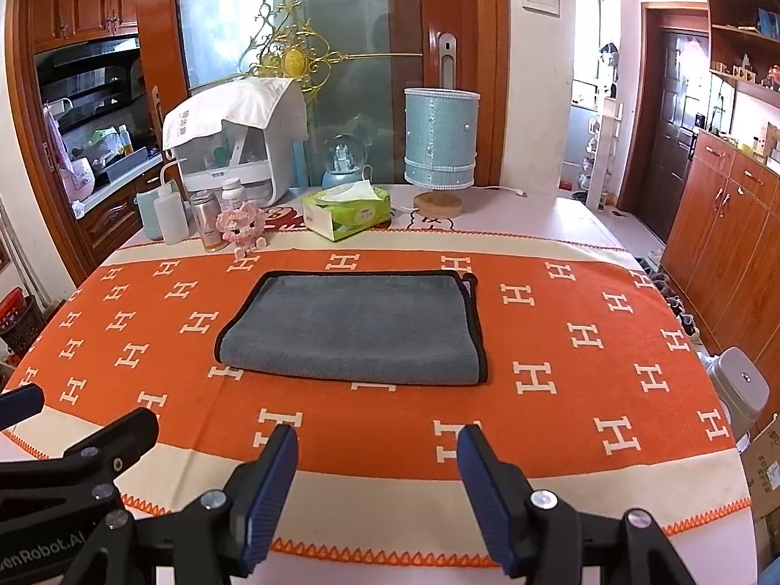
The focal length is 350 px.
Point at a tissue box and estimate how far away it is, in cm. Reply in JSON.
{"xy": [335, 222], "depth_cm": 55.4}
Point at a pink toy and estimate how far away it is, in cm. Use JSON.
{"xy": [240, 225], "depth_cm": 53.9}
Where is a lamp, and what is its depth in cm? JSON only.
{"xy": [440, 157], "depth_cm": 54.5}
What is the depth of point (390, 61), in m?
0.61
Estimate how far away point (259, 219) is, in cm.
57.3
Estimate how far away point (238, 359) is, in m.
0.37
